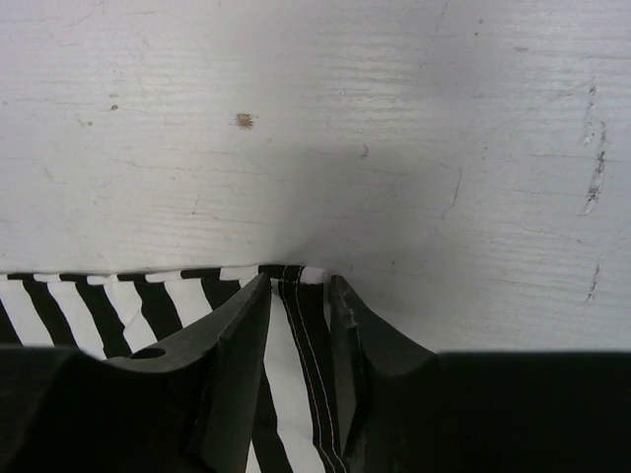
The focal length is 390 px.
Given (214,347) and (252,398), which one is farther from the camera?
(252,398)

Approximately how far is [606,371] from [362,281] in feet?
0.37

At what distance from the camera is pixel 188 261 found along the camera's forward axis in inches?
6.56

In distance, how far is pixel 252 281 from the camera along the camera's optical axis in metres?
0.14

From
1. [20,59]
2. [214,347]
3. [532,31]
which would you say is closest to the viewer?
[214,347]

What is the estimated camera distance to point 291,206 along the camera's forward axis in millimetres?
143

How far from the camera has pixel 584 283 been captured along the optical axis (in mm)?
123

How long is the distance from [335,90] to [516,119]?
0.180ft

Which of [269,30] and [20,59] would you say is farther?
[20,59]

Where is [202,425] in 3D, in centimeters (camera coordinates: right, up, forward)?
(-1.9, -3.1, 6.5)

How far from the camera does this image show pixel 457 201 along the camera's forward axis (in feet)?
0.41

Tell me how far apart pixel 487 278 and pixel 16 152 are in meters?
0.20

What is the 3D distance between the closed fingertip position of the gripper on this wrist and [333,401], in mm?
60

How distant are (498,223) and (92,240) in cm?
17.2

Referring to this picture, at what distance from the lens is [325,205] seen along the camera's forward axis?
5.46 inches

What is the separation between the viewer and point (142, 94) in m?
0.14

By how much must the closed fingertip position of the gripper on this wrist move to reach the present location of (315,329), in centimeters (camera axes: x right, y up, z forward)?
(0.6, -1.9, 0.8)

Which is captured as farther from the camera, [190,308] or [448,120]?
[190,308]

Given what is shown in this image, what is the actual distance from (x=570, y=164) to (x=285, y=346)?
0.12m

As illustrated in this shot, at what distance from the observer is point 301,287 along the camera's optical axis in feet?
0.49

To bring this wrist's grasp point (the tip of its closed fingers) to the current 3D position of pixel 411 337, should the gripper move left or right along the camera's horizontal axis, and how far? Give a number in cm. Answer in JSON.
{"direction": "right", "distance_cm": 4.3}

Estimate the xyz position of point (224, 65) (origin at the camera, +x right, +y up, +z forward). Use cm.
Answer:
(-3.1, 6.0, 13.0)

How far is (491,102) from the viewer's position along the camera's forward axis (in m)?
0.11

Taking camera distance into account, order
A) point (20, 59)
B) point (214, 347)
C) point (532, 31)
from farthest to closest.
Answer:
point (20, 59) → point (532, 31) → point (214, 347)

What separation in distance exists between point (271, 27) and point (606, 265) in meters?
0.13

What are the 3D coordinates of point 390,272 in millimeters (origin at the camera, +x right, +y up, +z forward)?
(27, -11, 141)

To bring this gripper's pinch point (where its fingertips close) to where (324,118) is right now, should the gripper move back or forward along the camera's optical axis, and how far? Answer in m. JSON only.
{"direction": "back", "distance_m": 0.022}
